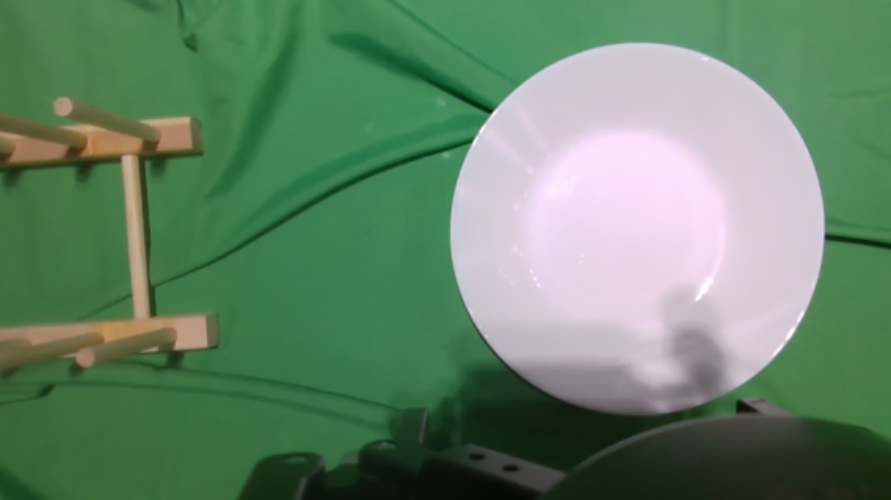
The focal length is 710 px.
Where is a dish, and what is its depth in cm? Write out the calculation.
Pixel: (637, 212)
Edges: (450, 228), (822, 228)
Apparent size = 822 - 450 = 372 px
Physical size ≈ 20.6 cm
Depth = focal length × physical size / apparent size = 710 × 20.6 / 372 = 39.3 cm
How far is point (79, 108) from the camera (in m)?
0.325
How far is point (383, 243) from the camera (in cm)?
42.4
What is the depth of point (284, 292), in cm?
42.5
